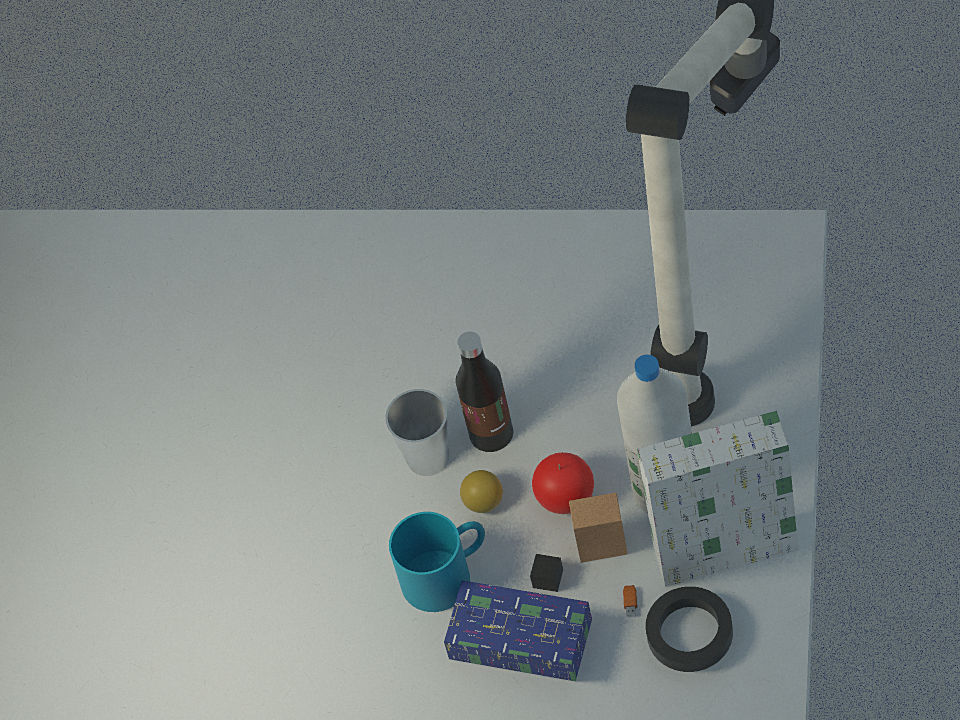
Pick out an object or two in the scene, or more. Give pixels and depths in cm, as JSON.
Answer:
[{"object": "USB stick", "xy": [630, 600], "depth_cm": 421.1}]

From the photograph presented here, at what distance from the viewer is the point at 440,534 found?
425.1cm

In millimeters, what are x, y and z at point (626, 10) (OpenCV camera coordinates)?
(260, -621, 5807)

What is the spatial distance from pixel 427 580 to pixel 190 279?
0.657m

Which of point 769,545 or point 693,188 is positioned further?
point 693,188

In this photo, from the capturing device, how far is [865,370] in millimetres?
5352

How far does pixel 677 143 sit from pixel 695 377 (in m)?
0.471

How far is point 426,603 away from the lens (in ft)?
13.878

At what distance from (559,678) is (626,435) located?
12.76 inches

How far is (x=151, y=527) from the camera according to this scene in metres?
4.372

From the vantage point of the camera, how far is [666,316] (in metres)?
4.165

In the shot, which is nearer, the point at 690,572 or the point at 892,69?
the point at 690,572

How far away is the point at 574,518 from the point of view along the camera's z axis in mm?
4191

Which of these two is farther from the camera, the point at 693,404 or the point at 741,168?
the point at 741,168

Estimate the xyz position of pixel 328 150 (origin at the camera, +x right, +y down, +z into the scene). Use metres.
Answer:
(-0.265, -0.367, 5.727)

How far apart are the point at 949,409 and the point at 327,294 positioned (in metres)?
1.245

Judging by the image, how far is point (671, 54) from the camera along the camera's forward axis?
5.743 m

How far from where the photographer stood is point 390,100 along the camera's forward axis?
5.768 meters
